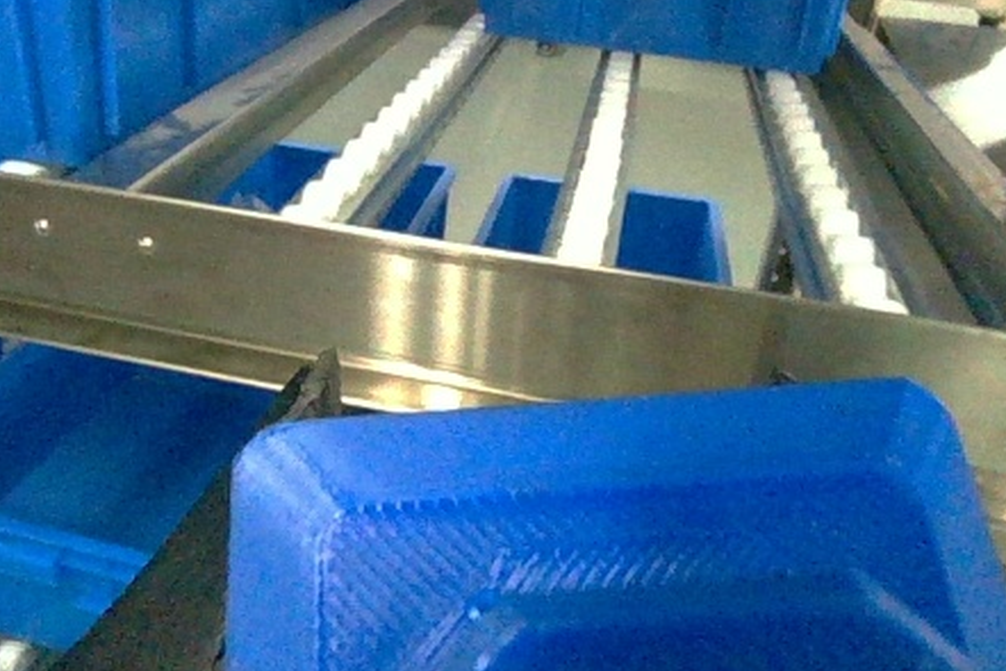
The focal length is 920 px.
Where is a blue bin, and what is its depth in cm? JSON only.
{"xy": [770, 558], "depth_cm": 6.3}
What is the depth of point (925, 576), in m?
0.06
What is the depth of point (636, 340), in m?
0.41
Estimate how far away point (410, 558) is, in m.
0.07
